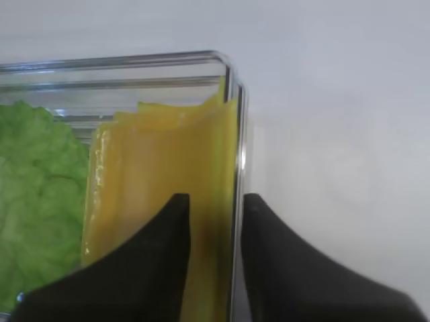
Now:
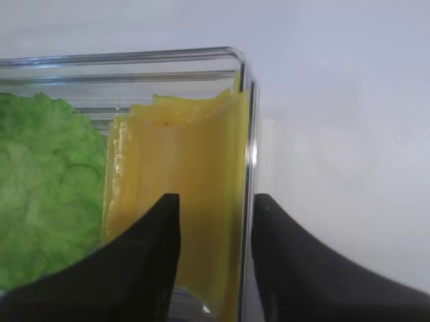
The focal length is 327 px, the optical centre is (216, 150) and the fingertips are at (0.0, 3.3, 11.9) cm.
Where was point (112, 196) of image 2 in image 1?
[93, 210]
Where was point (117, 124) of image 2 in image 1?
[100, 133]
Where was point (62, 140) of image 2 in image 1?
[42, 150]
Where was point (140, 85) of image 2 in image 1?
[125, 92]
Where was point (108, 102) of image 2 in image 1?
[91, 110]
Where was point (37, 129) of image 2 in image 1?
[16, 139]
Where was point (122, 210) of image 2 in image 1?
[103, 225]
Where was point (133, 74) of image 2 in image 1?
[118, 80]
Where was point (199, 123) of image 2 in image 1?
[185, 129]
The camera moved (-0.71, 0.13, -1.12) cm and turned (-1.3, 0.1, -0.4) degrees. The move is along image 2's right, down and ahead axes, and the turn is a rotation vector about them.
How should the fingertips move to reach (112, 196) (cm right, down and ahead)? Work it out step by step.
In image 1: (93, 210)
Lens distortion: small
With the camera's turn undone = (93, 210) rotated by (1.3, -0.1, 0.4) degrees = (92, 202)
Shift in x = 92 − 112 = -20 px
Pixels from centre = 92 − 216 = -124 px
Depth = (focal length × move right − pixels from centre × move ahead) ÷ shift = (327 × (-0.71) − (-124) × (-1.12)) ÷ (-20) = (-232.17 − 138.88) ÷ (-20) = -371.05 ÷ (-20) = 18.6 cm
Right of the camera = (x − centre x) × depth ÷ focal length = (112 − 216) × 18.6 ÷ 327 = -5.9 cm
Down from the camera = (y − centre y) × depth ÷ focal length = (196 − 150) × 18.6 ÷ 327 = 2.6 cm
From the fingertips = (right, down, depth) − fingertips = (-5.9, 2.6, 18.6) − (0.0, 3.3, 11.9) = (-5.9, -0.7, 6.7) cm
If I closed now, would that point be between the fingertips? no
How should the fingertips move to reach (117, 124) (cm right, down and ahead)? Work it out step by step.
In image 1: (100, 133)
Lens distortion: small
With the camera's turn undone = (100, 133) rotated by (1.3, -0.1, 0.4) degrees = (99, 125)
Shift in x = 99 − 117 = -18 px
Pixels from centre = 99 − 216 = -117 px
Depth = (focal length × move right − pixels from centre × move ahead) ÷ shift = (327 × (-0.71) − (-117) × (-1.12)) ÷ (-18) = (-232.17 − 131.04) ÷ (-18) = -363.21 ÷ (-18) = 20.2 cm
Right of the camera = (x − centre x) × depth ÷ focal length = (117 − 216) × 20.2 ÷ 327 = -6.1 cm
Down from the camera = (y − centre y) × depth ÷ focal length = (124 − 150) × 20.2 ÷ 327 = -1.6 cm
From the fingertips = (right, down, depth) − fingertips = (-6.1, -1.6, 20.2) − (0.0, 3.3, 11.9) = (-6.1, -4.9, 8.3) cm
If I closed now, would that point be between the fingertips? no
